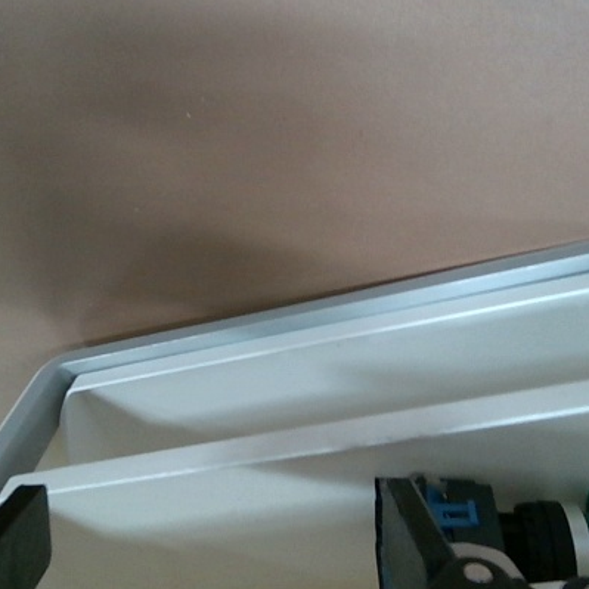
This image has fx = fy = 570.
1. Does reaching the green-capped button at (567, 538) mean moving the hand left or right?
right
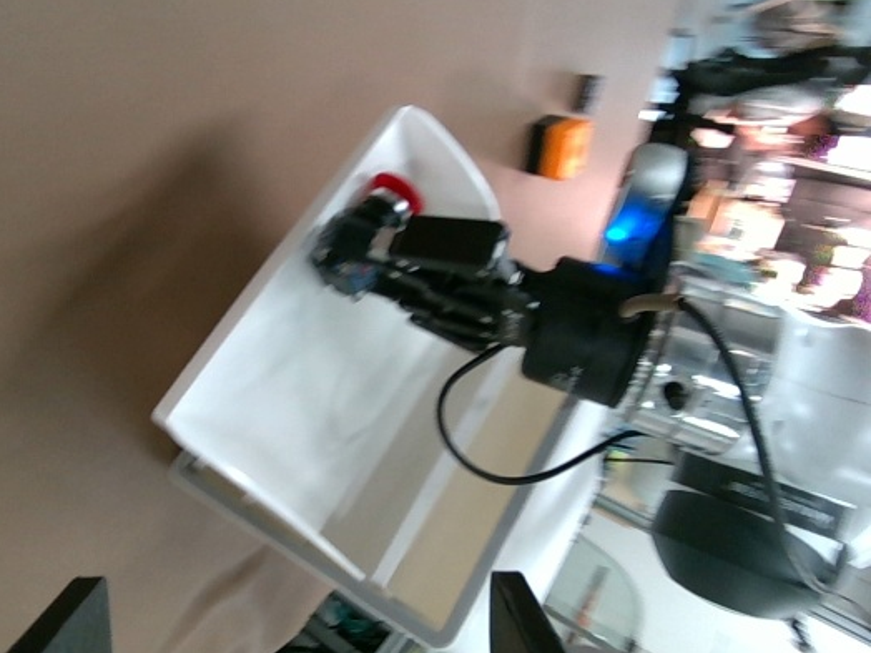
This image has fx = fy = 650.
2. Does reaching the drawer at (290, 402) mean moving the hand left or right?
left
